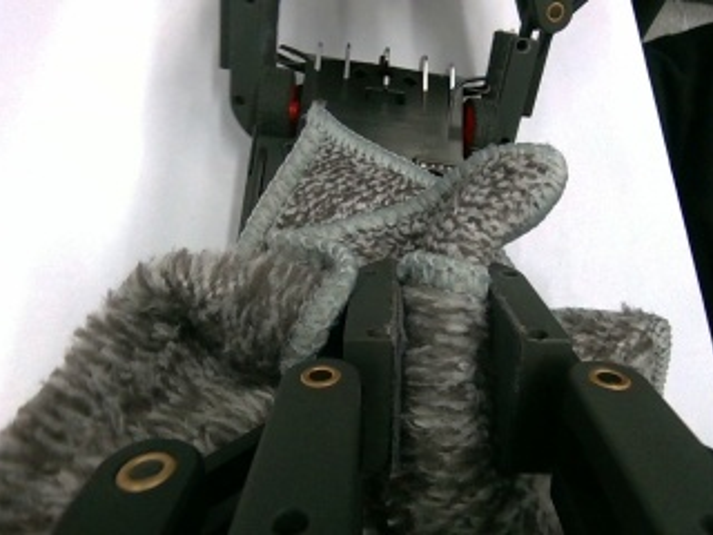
Tell me how far into the scene pixel column 542, row 395 sits, measured from the camera.
Maybe 7 cm.
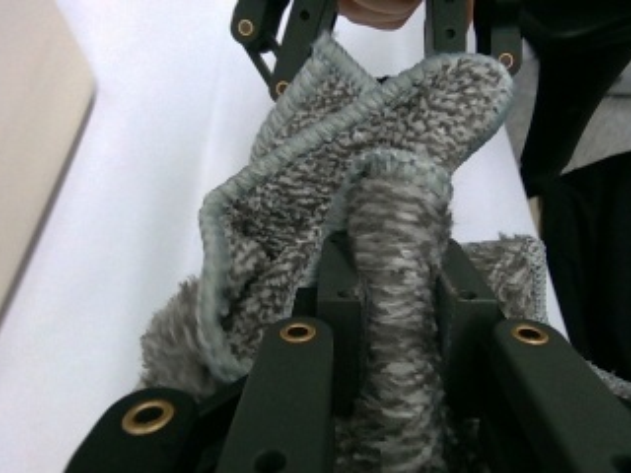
Tell me how far into the scene pixel column 541, row 213 sits, measured from the camera.
Maybe 38 cm.
